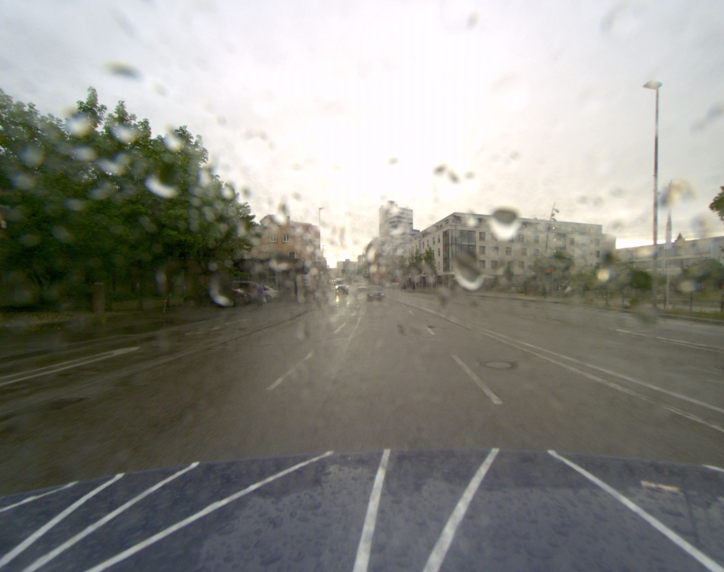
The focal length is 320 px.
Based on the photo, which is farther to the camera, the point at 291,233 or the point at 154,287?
the point at 291,233

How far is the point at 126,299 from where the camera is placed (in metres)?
20.0

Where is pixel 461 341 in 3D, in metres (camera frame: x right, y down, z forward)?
(2.98, 1.63, 9.19)

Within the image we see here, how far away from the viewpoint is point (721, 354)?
6.37 metres

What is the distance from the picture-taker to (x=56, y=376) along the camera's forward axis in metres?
7.01

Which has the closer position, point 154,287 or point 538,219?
point 154,287

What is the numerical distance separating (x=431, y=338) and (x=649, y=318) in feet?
34.2

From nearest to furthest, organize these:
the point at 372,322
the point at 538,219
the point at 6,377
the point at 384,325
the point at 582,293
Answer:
the point at 6,377, the point at 384,325, the point at 372,322, the point at 582,293, the point at 538,219

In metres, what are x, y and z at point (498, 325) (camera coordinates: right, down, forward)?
(5.41, 1.54, 12.15)

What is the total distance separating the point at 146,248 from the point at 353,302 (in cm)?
1641

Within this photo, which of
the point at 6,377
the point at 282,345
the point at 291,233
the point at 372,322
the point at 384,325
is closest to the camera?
the point at 6,377

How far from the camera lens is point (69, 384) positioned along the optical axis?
6.40 meters

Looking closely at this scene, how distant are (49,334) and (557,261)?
44050mm

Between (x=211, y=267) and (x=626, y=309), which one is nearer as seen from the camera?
(x=626, y=309)

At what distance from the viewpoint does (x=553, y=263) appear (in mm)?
38189

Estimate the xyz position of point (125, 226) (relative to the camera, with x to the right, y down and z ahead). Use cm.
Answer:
(-1189, -299, 1736)

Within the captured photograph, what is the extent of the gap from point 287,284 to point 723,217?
126 ft

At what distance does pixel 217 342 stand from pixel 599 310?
734 inches

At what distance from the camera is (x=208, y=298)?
77.2 ft

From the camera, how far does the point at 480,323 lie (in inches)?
510

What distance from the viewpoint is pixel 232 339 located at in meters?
11.2

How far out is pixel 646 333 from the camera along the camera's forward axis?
9128 millimetres

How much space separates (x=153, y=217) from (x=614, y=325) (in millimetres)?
24828
